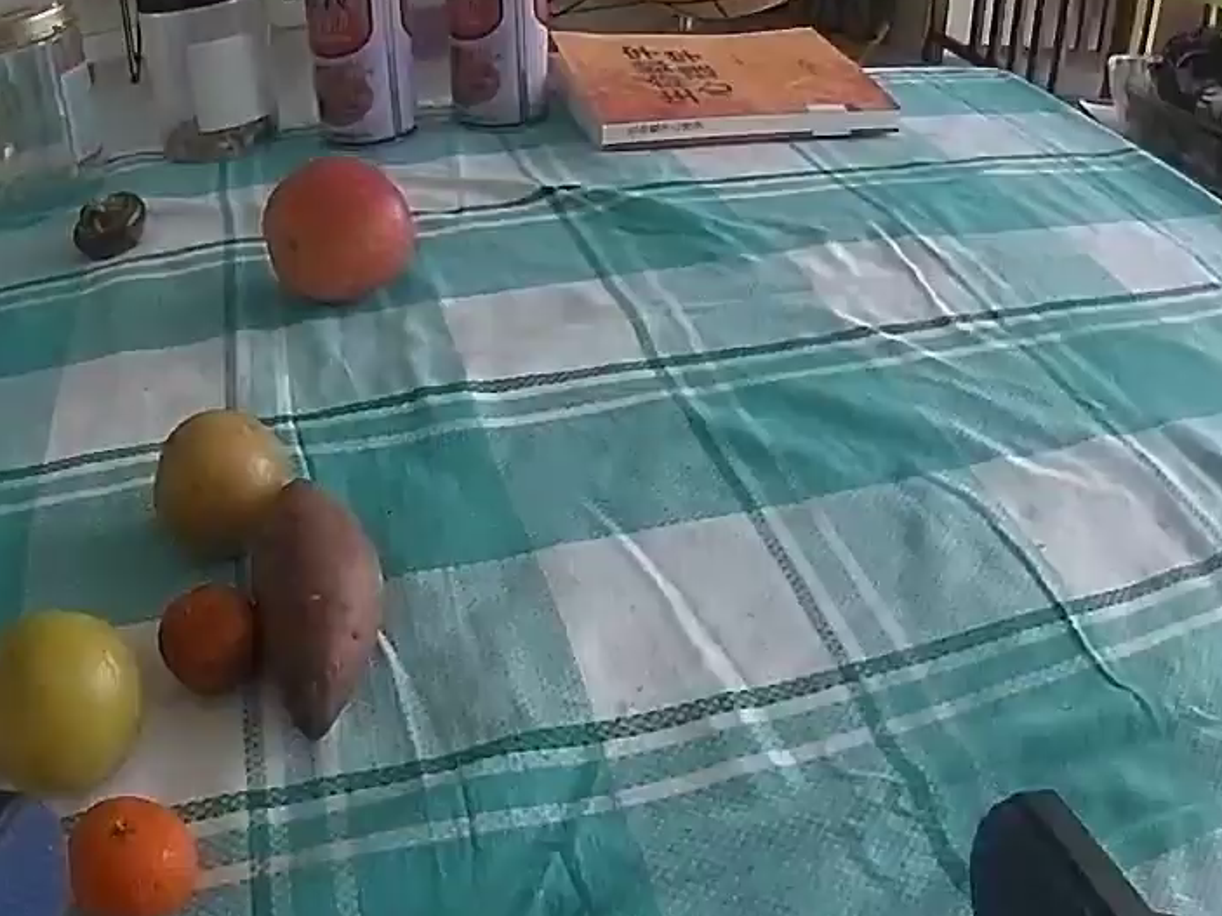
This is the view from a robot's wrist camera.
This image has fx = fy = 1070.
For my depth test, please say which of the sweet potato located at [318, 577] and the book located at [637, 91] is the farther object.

the book

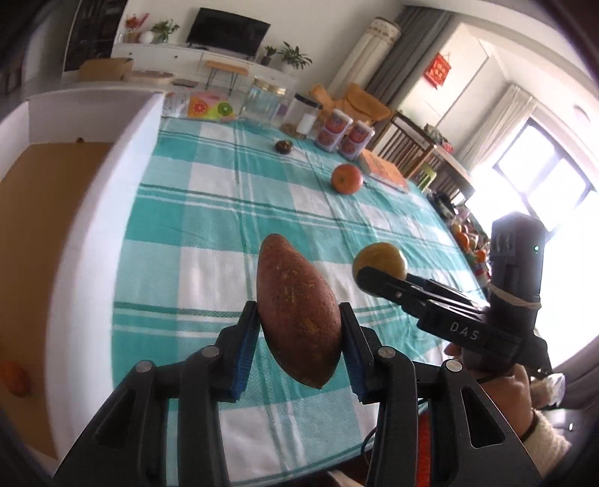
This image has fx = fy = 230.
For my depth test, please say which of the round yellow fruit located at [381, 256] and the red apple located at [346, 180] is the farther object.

the red apple

